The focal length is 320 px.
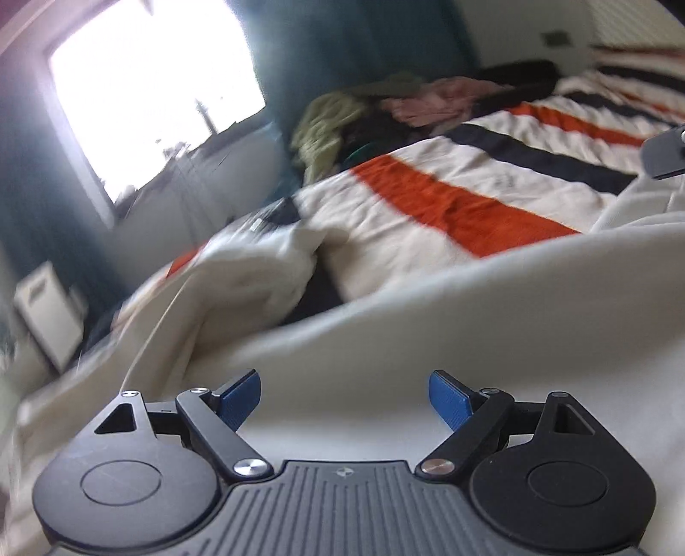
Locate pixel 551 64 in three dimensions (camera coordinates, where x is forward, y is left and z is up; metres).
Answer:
(1.096, -1.091, 1.248)

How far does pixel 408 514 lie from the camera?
0.157 feet

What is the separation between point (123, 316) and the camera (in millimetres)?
511

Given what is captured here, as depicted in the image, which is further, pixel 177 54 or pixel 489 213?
pixel 177 54

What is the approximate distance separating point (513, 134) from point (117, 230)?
1891 millimetres

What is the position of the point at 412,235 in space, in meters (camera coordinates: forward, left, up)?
(0.357, -0.075, 0.072)

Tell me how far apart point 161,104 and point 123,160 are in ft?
1.294

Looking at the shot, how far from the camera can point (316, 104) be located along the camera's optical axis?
1.362 metres

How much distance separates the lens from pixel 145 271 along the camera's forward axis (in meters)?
1.613

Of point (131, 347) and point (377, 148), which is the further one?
point (377, 148)

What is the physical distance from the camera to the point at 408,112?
120.1 centimetres

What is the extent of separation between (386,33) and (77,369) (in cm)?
204.3

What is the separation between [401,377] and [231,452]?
0.145 metres

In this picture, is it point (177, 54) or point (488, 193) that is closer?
point (488, 193)

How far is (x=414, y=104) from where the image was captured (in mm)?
1203

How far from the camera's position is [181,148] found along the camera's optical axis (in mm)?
1344

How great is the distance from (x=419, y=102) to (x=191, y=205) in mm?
1188

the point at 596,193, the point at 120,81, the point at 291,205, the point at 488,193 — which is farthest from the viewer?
the point at 120,81

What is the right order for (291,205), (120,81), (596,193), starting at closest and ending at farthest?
1. (596,193)
2. (291,205)
3. (120,81)

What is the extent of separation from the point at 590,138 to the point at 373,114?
3.513ft

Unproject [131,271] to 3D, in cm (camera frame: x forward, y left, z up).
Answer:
(157.9, 126.1, 15.9)

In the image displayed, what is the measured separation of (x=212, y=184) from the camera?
4.985 feet

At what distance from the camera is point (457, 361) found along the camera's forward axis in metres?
0.187
